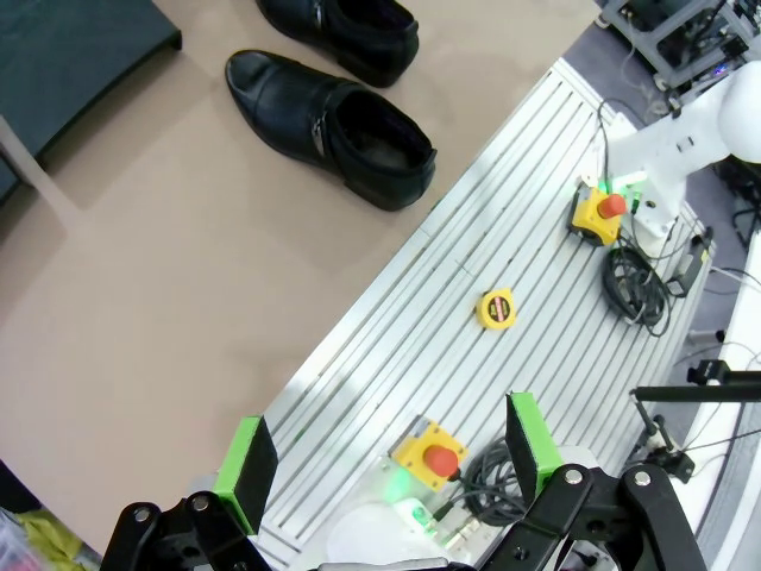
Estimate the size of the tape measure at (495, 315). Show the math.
True size ≈ 6.1 cm
Edge pixels: (490, 290), (499, 330)
Apparent size = √((499 − 490)² + (330 − 290)²) = 41 px
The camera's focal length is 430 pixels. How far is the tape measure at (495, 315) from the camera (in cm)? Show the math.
Depth = focal length × true size ÷ apparent size = 430 × 6.1 ÷ 41 = 64.0 cm
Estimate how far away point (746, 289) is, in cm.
73.2
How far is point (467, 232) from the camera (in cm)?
66.3
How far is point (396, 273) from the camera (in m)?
0.627
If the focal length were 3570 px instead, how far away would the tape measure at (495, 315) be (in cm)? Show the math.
Depth = focal length × true size ÷ apparent size = 3570 × 6.1 ÷ 41 = 531.1 cm
